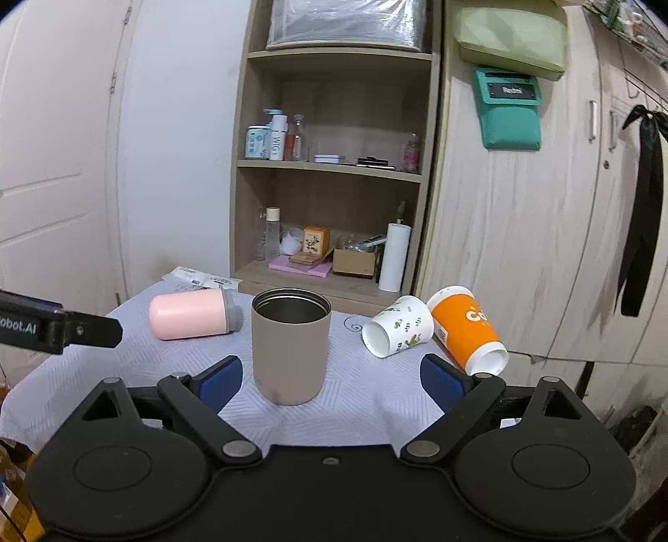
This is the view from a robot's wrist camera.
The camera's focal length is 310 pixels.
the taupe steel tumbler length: 122 mm.
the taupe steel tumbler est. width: 73 mm.
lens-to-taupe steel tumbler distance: 270 mm.
